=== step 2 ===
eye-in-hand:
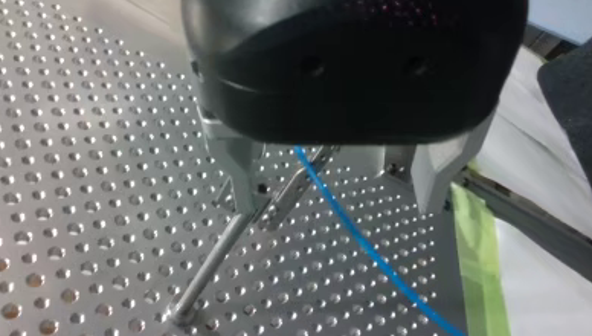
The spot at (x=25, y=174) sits 0.296 m from the camera.
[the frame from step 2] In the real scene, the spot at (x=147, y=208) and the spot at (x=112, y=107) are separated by 0.097 m, point to point.
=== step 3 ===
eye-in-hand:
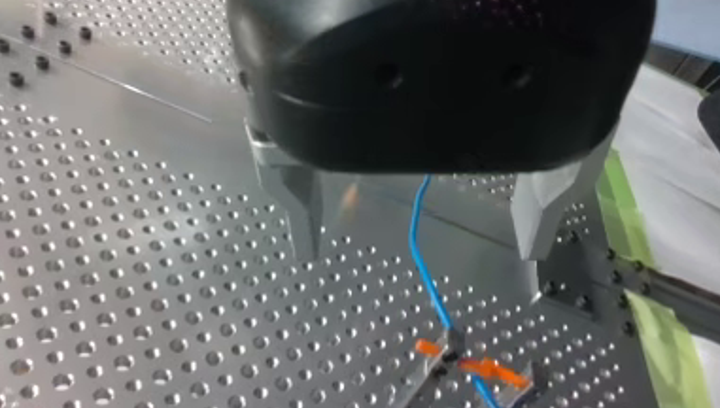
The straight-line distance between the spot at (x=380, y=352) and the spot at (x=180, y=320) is 0.121 m.
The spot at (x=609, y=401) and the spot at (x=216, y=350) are 0.269 m apart.
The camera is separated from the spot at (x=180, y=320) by 0.323 m.
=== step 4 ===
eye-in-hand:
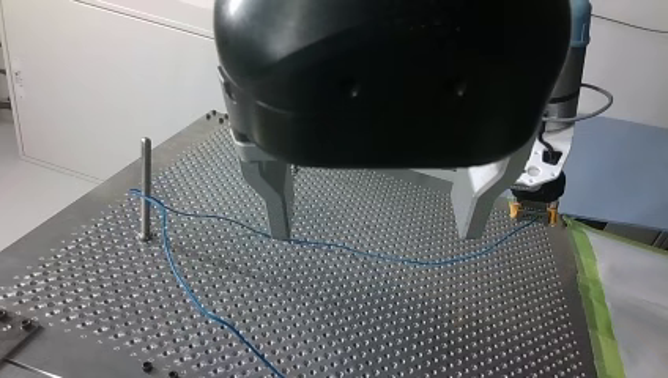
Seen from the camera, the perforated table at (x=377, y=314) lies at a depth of 0.656 m.
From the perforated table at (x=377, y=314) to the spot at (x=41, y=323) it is 0.401 m.
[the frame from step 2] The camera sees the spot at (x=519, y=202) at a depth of 0.583 m.
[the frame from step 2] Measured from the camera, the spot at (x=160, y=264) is 0.298 m away.
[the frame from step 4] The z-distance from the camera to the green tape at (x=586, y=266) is 0.880 m.
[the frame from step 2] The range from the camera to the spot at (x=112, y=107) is 0.367 m.
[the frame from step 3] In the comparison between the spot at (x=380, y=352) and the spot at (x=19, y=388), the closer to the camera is the spot at (x=19, y=388).
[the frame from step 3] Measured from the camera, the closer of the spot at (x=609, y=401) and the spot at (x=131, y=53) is the spot at (x=609, y=401).
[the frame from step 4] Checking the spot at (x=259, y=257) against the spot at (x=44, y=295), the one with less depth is the spot at (x=44, y=295).
